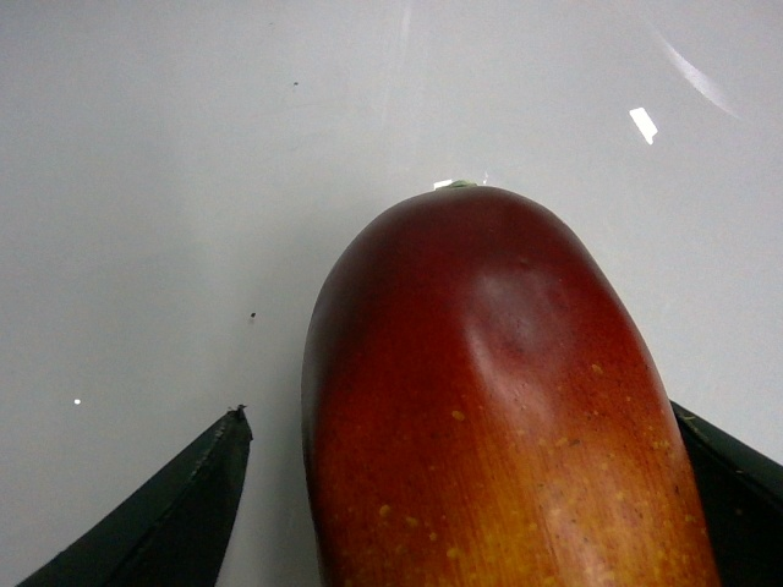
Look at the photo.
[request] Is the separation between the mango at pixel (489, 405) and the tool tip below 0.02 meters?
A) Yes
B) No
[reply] B
